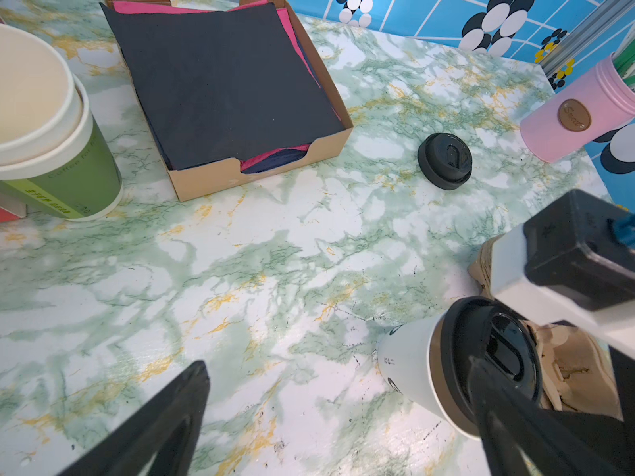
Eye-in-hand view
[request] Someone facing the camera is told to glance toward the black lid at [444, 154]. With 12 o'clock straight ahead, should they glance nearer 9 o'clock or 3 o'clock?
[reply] 9 o'clock
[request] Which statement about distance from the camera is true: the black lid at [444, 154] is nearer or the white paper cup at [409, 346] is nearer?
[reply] the white paper cup is nearer
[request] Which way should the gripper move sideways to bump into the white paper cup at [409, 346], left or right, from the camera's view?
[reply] right
